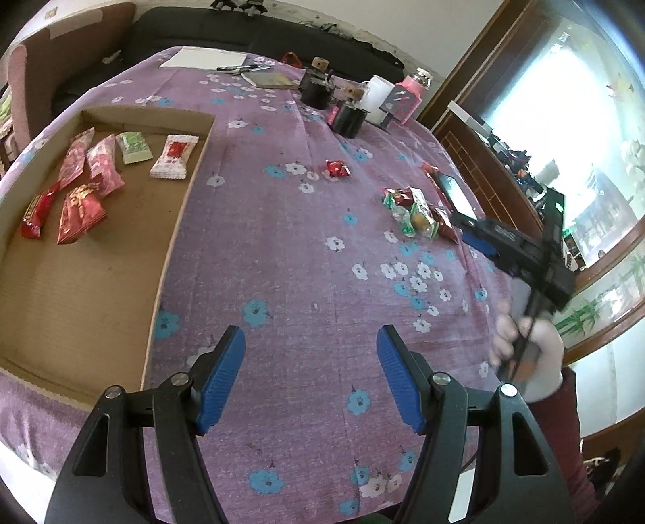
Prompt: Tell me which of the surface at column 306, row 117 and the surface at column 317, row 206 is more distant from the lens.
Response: The surface at column 306, row 117.

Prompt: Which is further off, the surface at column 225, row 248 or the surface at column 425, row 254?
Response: The surface at column 425, row 254.

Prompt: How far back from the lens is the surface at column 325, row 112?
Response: Around 0.426 m.

